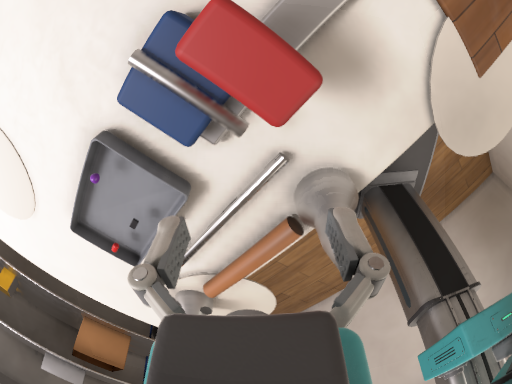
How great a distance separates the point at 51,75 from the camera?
0.702 feet

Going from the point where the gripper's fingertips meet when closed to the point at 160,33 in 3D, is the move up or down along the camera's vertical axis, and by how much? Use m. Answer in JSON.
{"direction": "up", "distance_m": 0.156}

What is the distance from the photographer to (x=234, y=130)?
22.0cm

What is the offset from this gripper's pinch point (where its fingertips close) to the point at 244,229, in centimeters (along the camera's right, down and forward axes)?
(-1.9, 4.4, 26.0)

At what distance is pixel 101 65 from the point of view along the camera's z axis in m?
0.22

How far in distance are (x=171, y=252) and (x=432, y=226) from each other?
104.9 cm

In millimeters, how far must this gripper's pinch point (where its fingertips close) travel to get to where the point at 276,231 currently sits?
239

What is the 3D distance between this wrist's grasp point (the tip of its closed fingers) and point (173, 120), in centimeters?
15.7

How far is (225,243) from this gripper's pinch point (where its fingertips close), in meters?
0.29

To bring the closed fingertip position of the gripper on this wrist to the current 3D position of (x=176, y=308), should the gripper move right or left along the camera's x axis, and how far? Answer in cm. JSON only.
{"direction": "left", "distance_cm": 2.8}

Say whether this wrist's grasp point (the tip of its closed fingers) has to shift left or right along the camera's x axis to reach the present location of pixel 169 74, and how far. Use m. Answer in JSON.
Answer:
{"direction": "left", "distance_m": 0.077}

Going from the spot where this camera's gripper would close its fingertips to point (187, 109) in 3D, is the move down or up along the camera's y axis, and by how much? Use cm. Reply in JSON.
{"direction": "up", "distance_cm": 9.5}

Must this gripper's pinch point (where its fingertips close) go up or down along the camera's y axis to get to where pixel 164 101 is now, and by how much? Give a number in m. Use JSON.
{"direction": "up", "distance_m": 0.103}

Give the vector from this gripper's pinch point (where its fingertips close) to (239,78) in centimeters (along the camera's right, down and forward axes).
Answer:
(-1.0, -8.4, 1.6)

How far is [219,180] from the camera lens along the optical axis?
1.060 ft

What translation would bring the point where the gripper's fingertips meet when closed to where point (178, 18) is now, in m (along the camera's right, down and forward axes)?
(-0.068, -0.166, 0.045)

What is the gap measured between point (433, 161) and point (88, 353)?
9.533 ft

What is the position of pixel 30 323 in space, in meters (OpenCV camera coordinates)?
(-2.288, 1.334, 1.408)

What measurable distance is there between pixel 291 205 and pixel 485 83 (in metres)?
0.36

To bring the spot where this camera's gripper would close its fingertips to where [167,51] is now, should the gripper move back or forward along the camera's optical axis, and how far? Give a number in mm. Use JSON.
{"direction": "forward", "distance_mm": 62}
